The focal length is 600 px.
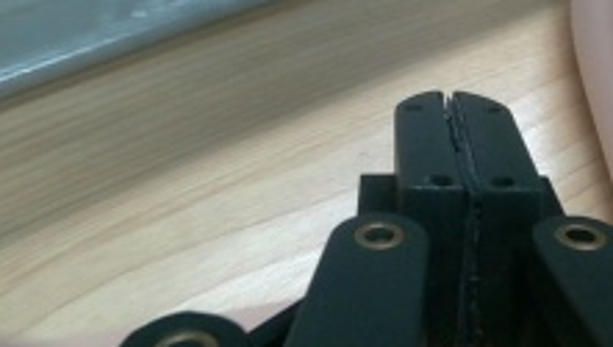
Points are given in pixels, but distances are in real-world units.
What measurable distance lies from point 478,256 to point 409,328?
0.026m

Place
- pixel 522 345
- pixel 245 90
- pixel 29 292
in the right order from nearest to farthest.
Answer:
pixel 522 345 < pixel 29 292 < pixel 245 90

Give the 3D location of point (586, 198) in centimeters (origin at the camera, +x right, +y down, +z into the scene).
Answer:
(8.7, 0.8, 17.7)

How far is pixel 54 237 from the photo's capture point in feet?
0.583

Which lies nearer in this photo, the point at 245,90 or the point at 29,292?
the point at 29,292

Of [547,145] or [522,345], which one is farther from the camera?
[547,145]

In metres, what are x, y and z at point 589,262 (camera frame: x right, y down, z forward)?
(0.034, 0.011, 0.069)

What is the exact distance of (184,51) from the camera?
20.2 centimetres

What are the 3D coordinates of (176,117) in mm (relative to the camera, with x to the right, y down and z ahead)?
(-39, -17, 192)

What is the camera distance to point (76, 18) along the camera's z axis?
0.203 meters

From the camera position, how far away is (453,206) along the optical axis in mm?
82

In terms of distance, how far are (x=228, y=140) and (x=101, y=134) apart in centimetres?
3.7

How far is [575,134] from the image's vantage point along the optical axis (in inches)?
7.32

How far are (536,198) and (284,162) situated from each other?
0.365 feet

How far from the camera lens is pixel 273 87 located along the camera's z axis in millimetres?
196

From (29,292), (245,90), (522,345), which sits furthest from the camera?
(245,90)

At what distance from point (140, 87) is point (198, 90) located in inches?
0.69

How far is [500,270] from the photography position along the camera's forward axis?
82 mm

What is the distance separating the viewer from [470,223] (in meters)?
0.082

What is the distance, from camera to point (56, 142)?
0.189 m

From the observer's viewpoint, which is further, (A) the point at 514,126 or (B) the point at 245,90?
(B) the point at 245,90

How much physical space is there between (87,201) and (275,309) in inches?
2.46

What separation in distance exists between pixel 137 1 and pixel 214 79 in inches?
1.49
